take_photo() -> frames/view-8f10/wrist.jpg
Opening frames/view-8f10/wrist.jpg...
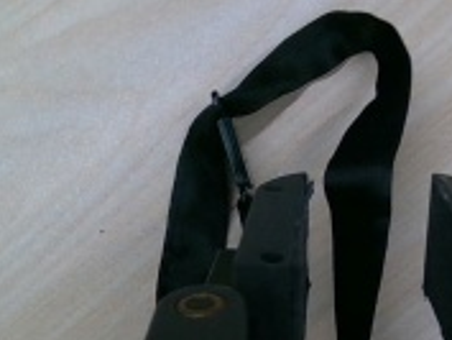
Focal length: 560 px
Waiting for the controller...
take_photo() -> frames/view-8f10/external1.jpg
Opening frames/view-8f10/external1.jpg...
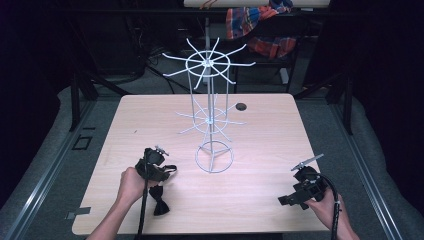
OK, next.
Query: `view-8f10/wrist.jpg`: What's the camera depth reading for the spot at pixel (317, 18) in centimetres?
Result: Looks like 13.7 centimetres.
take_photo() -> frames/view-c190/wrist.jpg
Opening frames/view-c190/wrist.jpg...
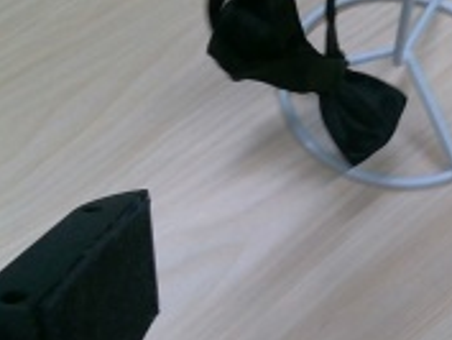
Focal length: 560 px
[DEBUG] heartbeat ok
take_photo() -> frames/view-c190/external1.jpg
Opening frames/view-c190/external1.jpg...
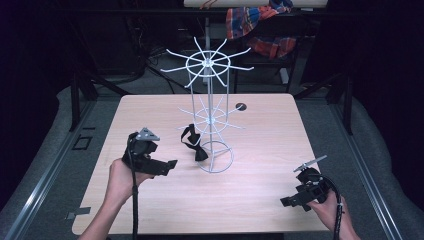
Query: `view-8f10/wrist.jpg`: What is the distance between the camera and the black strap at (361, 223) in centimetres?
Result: 11.1 centimetres.
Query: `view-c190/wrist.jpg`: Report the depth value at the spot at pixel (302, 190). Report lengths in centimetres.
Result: I'd say 29.3 centimetres.
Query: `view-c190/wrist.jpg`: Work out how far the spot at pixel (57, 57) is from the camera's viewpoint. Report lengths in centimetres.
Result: I'd estimate 35.6 centimetres.
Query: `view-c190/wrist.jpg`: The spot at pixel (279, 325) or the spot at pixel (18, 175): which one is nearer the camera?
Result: The spot at pixel (279, 325) is the nearer one.
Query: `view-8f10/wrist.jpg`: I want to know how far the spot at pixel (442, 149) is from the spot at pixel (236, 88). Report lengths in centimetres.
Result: ~5.3 centimetres
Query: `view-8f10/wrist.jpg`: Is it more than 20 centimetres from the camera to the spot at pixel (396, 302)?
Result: nope
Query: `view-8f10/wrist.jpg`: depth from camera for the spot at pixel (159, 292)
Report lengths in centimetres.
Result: 13.3 centimetres from the camera.
